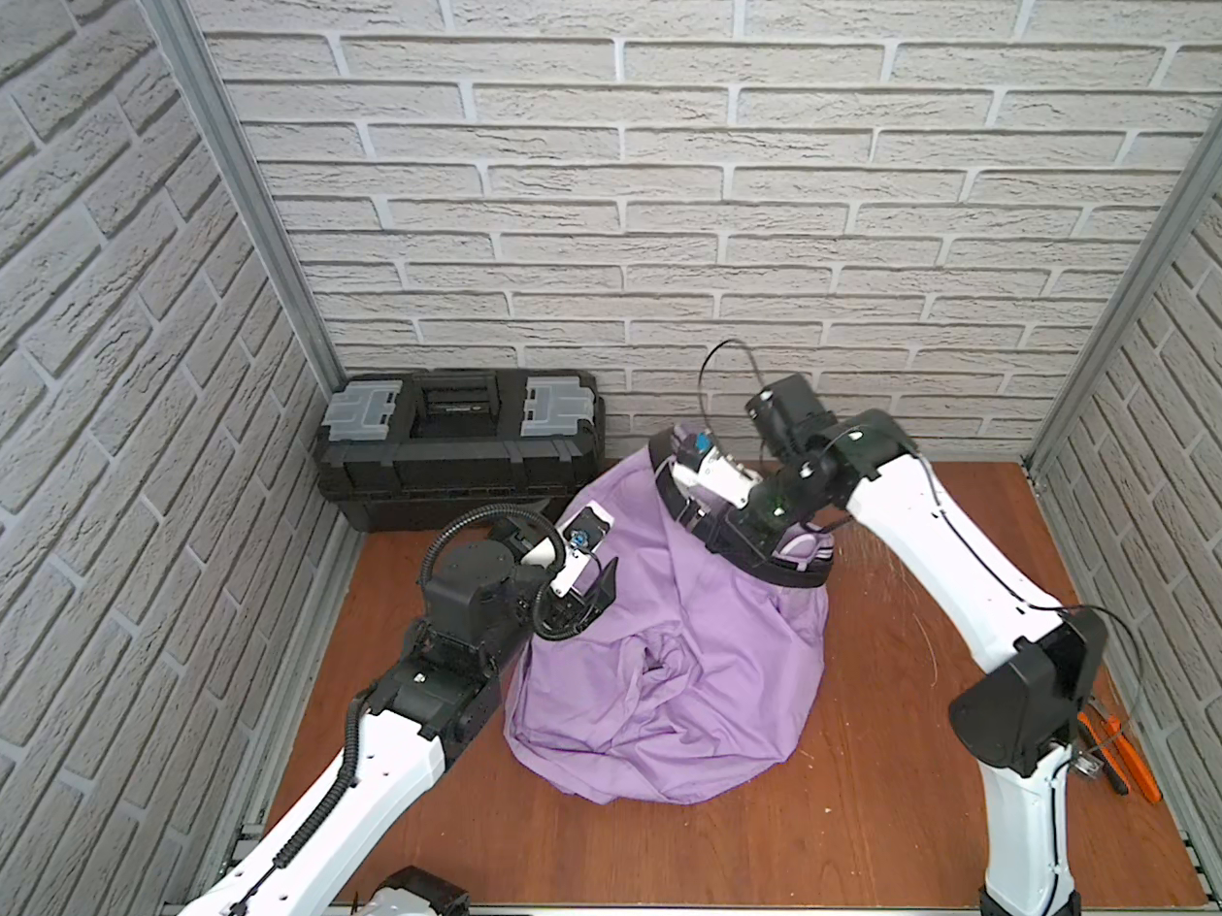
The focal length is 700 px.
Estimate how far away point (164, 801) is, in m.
0.78
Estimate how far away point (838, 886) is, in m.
0.81
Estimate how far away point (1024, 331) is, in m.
1.08
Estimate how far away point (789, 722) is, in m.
0.89
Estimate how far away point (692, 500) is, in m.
0.81
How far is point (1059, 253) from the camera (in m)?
0.98
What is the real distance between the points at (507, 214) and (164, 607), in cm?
63.2
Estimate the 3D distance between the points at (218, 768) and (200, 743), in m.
0.06
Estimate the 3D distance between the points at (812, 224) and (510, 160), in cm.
40.3
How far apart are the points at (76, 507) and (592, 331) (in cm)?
67.5
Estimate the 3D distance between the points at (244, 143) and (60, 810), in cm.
75.8
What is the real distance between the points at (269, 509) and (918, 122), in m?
0.98
